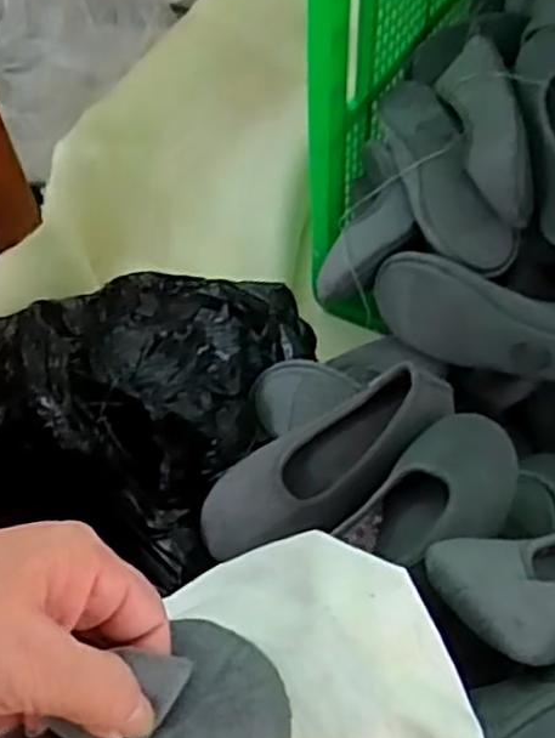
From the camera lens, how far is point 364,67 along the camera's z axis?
859mm

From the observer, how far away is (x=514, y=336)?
0.759 metres

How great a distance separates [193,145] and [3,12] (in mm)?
347

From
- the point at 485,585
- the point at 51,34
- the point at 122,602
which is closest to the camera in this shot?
the point at 122,602

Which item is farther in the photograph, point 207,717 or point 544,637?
point 544,637

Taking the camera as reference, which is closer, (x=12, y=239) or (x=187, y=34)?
(x=12, y=239)

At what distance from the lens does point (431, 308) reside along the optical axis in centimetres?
78.2

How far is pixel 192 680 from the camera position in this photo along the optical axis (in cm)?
29.6

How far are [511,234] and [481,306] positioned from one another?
8.0 cm

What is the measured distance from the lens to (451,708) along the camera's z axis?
35.0 cm

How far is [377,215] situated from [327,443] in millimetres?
244

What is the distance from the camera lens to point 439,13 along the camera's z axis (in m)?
0.970

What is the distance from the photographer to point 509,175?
743mm

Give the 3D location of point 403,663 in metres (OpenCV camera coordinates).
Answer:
(0.054, 0.125, 0.346)

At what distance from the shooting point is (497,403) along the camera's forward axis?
81.0 centimetres

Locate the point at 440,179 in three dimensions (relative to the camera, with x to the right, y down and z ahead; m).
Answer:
(0.157, -0.183, 0.815)

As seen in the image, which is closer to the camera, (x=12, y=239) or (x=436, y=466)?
(x=436, y=466)

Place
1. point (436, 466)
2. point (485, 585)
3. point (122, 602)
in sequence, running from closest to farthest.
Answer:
point (122, 602) → point (485, 585) → point (436, 466)

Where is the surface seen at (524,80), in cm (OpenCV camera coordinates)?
(23.3, -27.2, 80.4)

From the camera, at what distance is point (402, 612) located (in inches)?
14.21

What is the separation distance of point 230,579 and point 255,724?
120mm

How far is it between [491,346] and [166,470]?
0.319 meters

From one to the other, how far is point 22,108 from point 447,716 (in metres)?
1.093
